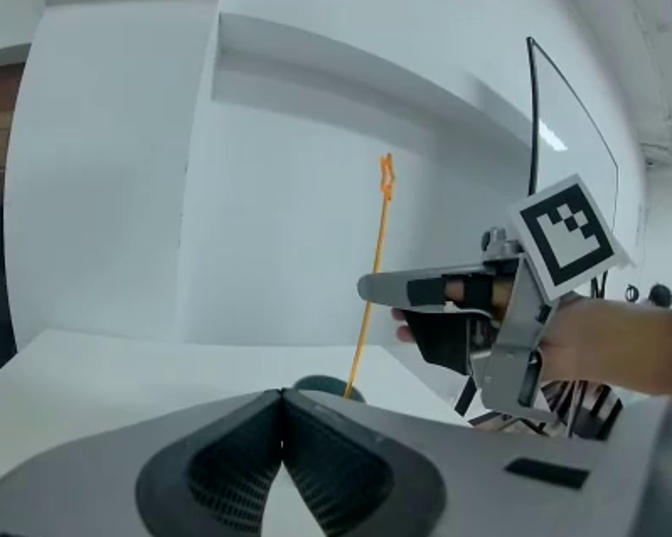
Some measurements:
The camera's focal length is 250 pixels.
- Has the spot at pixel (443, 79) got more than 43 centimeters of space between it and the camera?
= yes
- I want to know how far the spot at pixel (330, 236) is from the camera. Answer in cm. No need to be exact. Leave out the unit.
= 74
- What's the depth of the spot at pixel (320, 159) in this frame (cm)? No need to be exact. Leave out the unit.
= 67
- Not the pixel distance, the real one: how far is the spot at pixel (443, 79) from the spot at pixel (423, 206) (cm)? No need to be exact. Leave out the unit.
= 39
